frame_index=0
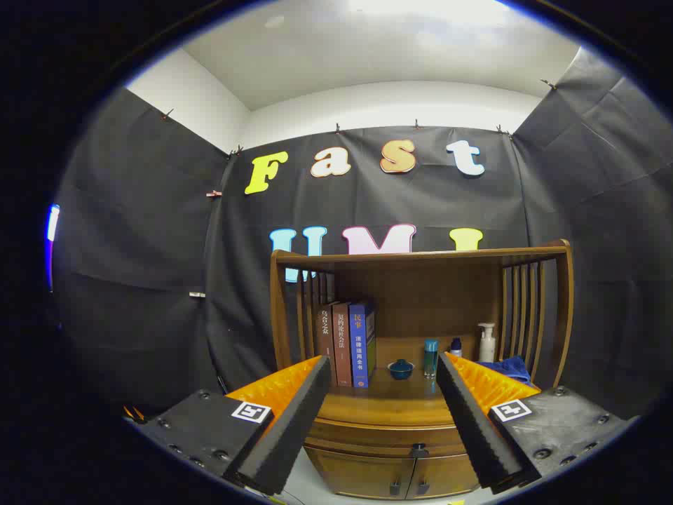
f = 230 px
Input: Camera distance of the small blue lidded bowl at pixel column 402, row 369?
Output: The small blue lidded bowl at pixel column 402, row 369 has a depth from the camera of 524 millimetres.
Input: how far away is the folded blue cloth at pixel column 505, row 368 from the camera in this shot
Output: The range from the camera to the folded blue cloth at pixel column 505, row 368 is 353 millimetres.
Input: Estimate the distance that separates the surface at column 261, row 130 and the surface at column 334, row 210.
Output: Straight-line distance, the surface at column 261, row 130 to the surface at column 334, row 210: 1617 millimetres.
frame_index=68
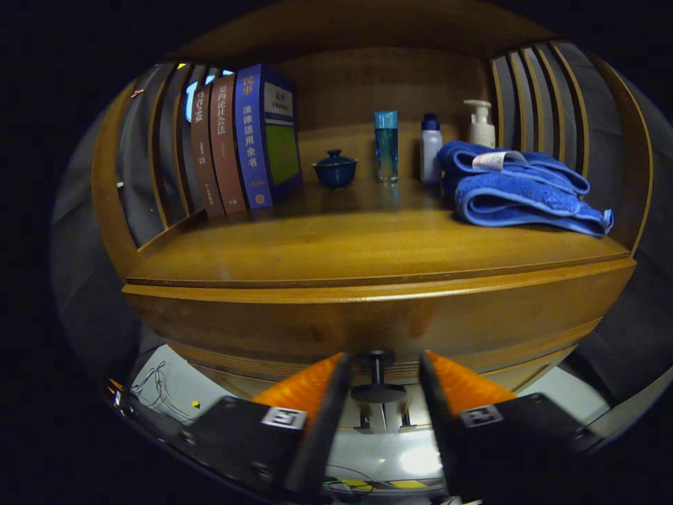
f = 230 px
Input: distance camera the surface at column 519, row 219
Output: Seen from the camera, the surface at column 519, row 219 lies at a depth of 148 millimetres.
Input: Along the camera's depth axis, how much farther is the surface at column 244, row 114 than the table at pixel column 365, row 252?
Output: From the camera, the surface at column 244, row 114 is more distant than the table at pixel column 365, row 252 by 92 millimetres.
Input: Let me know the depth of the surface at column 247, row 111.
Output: The surface at column 247, row 111 is at a depth of 238 millimetres.
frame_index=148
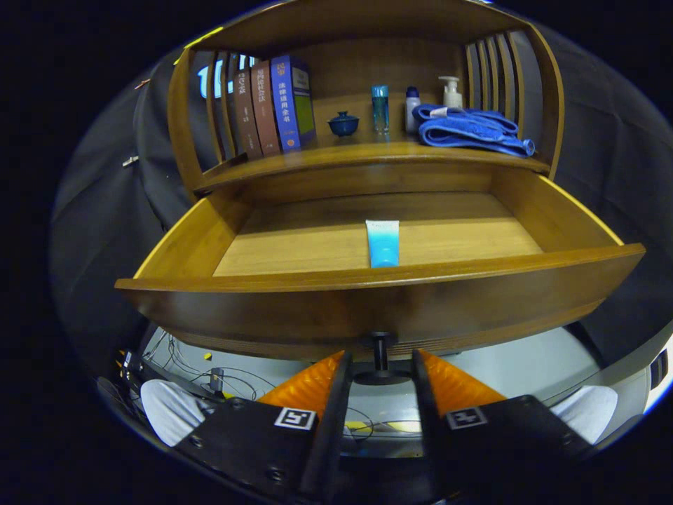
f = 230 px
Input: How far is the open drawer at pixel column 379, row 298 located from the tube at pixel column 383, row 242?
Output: Measured point to point, the open drawer at pixel column 379, row 298 and the tube at pixel column 383, row 242 are 191 millimetres apart.
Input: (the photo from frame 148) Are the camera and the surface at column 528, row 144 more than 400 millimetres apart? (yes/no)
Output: no
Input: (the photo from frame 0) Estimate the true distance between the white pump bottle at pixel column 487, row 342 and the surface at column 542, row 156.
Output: Taking depth into account, the white pump bottle at pixel column 487, row 342 and the surface at column 542, row 156 are 1221 millimetres apart.
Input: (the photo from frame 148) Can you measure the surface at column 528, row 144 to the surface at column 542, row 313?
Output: The Euclidean distance from the surface at column 528, row 144 to the surface at column 542, row 313 measures 279 millimetres.
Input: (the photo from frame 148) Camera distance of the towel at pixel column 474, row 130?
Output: In camera coordinates, the towel at pixel column 474, row 130 has a depth of 236 millimetres.
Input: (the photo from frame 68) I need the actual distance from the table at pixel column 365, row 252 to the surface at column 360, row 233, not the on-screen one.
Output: From the table at pixel column 365, row 252 to the surface at column 360, row 233 it is 34 millimetres.
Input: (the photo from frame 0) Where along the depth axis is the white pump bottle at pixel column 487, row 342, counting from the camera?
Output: Seen from the camera, the white pump bottle at pixel column 487, row 342 lies at a depth of 469 millimetres.
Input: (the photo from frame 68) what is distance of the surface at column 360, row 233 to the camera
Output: The surface at column 360, row 233 lies at roughly 179 millimetres from the camera.
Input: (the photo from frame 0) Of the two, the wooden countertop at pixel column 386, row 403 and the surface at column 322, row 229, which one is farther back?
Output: Of the wooden countertop at pixel column 386, row 403 and the surface at column 322, row 229, the one farther from the camera is the surface at column 322, row 229.
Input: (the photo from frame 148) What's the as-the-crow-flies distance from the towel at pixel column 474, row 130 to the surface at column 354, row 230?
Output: The 3D distance between the towel at pixel column 474, row 130 and the surface at column 354, row 230 comes to 248 millimetres.
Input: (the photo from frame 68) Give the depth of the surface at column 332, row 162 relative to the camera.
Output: In camera coordinates, the surface at column 332, row 162 has a depth of 325 millimetres.
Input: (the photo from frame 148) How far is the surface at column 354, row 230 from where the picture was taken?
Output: Relative to the camera, the surface at column 354, row 230 sits at a depth of 333 millimetres.
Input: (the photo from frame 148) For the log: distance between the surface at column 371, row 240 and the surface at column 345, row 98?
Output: A string stretched from the surface at column 371, row 240 to the surface at column 345, row 98 would measure 463 millimetres.
